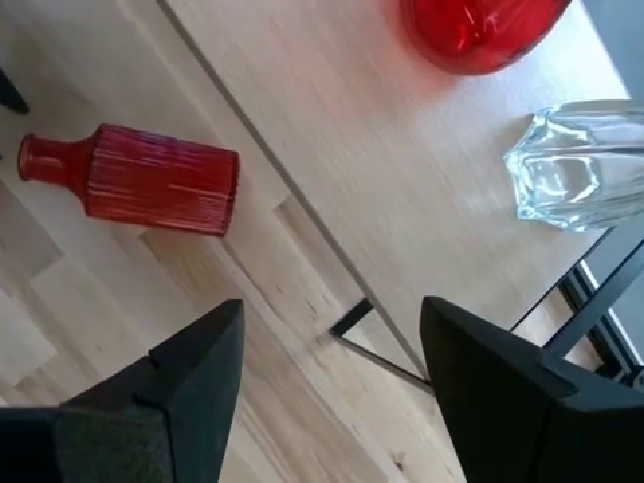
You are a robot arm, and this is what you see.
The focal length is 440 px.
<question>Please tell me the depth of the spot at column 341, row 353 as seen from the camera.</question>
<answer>Roughly 14.2 inches</answer>
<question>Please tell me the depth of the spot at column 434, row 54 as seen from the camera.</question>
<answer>Roughly 7.8 inches</answer>
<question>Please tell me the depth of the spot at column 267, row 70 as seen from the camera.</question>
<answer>Roughly 7.4 inches</answer>
